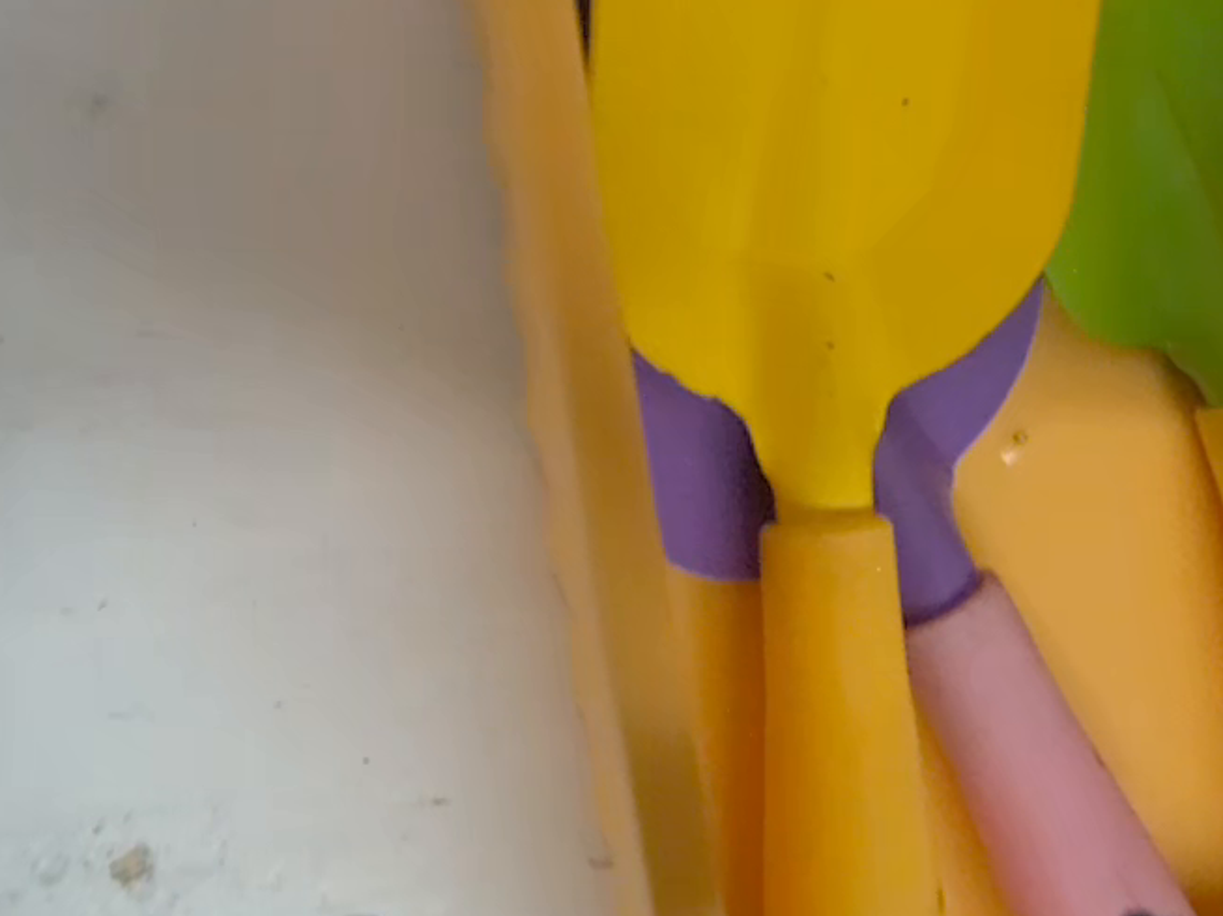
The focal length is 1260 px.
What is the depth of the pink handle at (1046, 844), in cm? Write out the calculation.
Real span ≈ 2.0 cm
Opposite edges: (992, 868), (1131, 807)
Apparent span = √((1131 − 992)² + (868 − 807)²) = 152 px
Depth = focal length × real span / apparent span = 1260 × 2.0 / 152 = 16.6 cm
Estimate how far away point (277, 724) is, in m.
0.149
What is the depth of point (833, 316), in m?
0.166
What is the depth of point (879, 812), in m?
0.154
